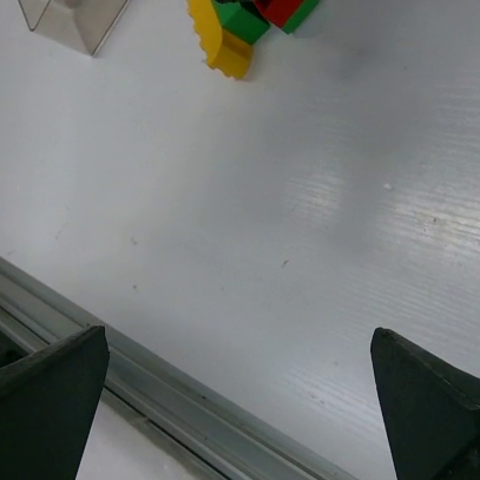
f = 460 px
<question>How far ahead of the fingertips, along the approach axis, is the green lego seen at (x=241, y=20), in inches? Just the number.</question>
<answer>9.8</answer>
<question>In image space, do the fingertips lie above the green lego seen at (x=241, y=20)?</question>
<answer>no</answer>
